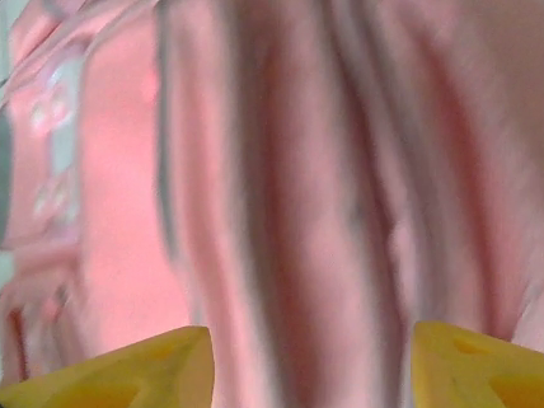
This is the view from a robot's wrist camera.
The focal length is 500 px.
What sign is the grey reflective strip seen at x=0, y=172's horizontal offset from centre if rightward counts as positive, negative or positive?
Answer:
Negative
If you read the photo like a line of English text, does the grey reflective strip seen at x=0, y=172 come after or before the middle?
Answer:
Before
